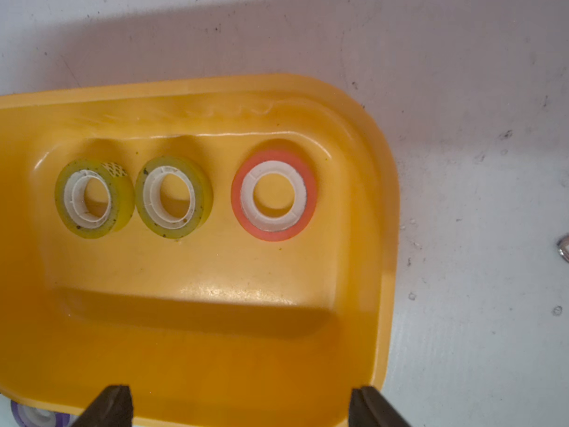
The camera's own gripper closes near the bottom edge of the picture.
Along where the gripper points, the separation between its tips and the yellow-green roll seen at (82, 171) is 132 mm.
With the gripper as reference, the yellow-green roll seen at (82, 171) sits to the left.
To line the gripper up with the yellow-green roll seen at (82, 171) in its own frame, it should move 110 mm left and 27 mm up.
